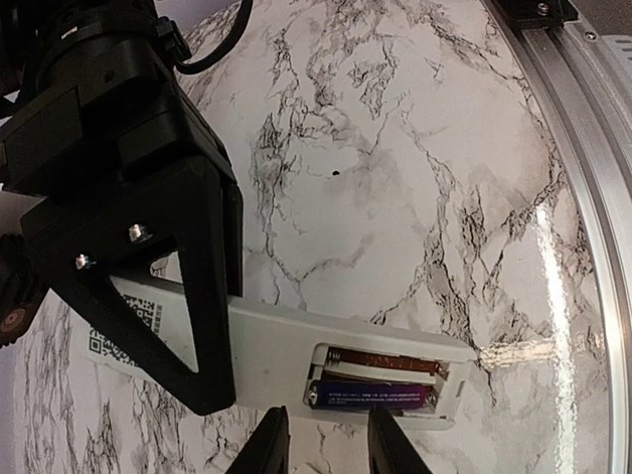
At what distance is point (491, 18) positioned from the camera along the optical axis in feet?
0.756

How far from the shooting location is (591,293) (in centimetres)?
13.9

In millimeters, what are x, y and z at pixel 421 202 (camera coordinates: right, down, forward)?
(64, -21, 201)

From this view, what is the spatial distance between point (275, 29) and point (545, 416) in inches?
17.13

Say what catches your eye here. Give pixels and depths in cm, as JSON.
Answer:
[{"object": "white remote control", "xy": [267, 344], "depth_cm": 10.5}, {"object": "aluminium rail", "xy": [590, 147], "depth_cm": 16.3}]

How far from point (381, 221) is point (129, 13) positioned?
174mm

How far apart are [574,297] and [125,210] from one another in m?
0.203

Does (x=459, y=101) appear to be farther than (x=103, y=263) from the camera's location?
Yes

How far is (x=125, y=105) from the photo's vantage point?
2.78 inches

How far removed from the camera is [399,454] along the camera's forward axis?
63 mm

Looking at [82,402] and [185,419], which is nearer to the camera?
[185,419]

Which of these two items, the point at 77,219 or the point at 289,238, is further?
the point at 289,238

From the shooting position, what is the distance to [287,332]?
0.346 ft

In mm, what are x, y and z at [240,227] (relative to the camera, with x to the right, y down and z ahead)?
(-30, -4, 134)

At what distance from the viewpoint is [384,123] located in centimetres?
23.4

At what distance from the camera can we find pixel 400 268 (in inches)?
7.57

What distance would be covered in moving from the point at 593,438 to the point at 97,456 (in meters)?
0.400

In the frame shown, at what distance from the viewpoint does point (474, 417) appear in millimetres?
145
